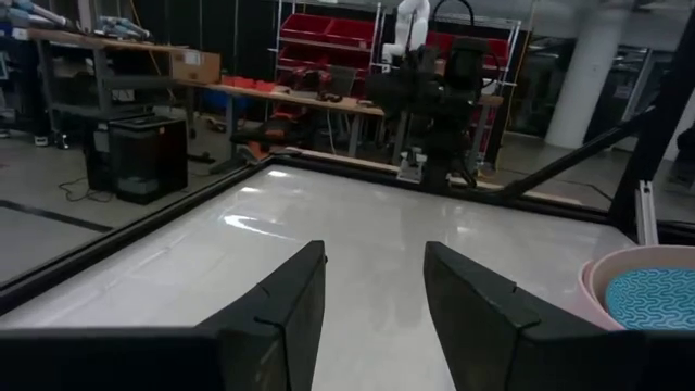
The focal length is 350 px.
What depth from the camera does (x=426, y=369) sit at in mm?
306

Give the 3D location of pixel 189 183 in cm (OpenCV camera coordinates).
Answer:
(-112.9, -11.3, 245.9)

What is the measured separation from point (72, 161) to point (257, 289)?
10.847 ft

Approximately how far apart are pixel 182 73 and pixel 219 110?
1168 millimetres

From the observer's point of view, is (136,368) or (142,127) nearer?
(136,368)

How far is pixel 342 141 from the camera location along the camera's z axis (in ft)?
9.75

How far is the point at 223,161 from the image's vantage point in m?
2.87

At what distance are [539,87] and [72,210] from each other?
13.925 ft

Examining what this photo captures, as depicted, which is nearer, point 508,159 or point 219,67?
point 219,67

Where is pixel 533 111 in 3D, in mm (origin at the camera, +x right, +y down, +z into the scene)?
(2025, -969, 3858)

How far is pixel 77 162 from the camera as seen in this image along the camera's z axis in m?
2.61

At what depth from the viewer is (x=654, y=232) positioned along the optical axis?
55.9 centimetres

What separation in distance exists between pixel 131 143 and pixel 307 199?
1863 mm

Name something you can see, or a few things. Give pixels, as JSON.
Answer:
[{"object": "blue bowl", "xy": [649, 295]}]

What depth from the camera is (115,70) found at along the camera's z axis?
9.539 ft

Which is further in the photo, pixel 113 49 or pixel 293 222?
pixel 113 49

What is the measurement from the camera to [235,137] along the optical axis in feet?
8.76

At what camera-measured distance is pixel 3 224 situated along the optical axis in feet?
5.68
